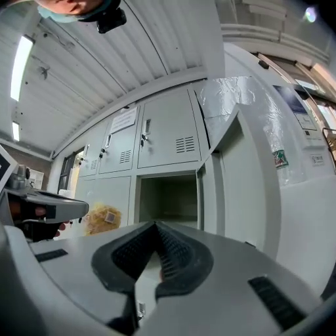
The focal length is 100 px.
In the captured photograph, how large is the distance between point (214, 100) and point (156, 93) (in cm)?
116.8

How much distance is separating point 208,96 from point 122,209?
709mm

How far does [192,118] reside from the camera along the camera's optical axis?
39.0 centimetres

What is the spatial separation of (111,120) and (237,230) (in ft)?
2.762

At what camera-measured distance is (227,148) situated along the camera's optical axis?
153 millimetres

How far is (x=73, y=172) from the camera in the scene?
1978 millimetres

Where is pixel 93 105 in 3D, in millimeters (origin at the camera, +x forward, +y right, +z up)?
(1424, -1383, 1227)

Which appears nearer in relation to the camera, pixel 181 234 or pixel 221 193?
pixel 181 234

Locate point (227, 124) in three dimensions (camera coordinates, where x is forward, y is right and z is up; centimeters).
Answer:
(11.6, 7.8, 5.6)

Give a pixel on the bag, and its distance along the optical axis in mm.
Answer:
(104, 217), 147 mm

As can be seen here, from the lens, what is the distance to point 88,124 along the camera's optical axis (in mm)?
1601

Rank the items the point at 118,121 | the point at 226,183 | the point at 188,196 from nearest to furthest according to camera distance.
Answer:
the point at 226,183 → the point at 118,121 → the point at 188,196

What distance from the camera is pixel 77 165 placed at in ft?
6.470

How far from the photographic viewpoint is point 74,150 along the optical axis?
7.256ft

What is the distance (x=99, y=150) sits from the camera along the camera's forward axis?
557 mm

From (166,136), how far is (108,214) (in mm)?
346

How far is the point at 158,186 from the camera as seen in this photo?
0.659m
